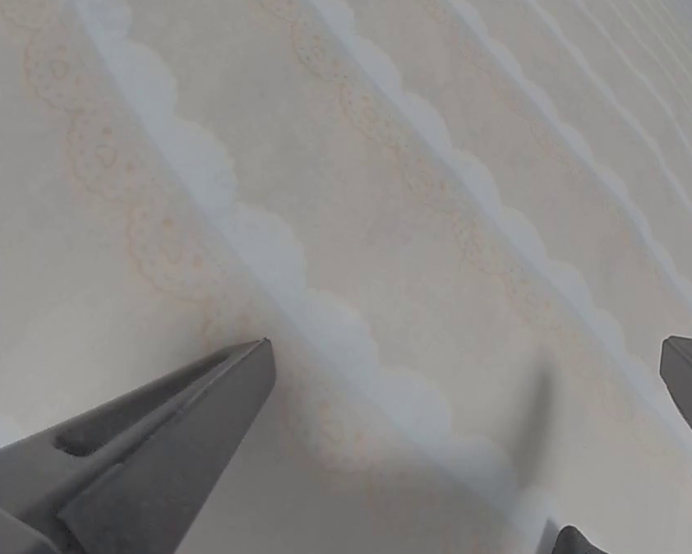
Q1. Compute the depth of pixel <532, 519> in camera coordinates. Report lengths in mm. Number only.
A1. 124

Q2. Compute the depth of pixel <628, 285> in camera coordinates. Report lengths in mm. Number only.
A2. 173

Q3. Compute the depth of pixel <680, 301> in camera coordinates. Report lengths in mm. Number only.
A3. 189

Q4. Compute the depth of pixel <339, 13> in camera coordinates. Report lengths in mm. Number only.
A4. 143

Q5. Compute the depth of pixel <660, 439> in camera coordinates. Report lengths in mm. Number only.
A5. 155

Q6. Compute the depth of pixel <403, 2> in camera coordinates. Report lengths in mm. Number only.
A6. 160

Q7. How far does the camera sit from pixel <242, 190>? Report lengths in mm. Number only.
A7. 116

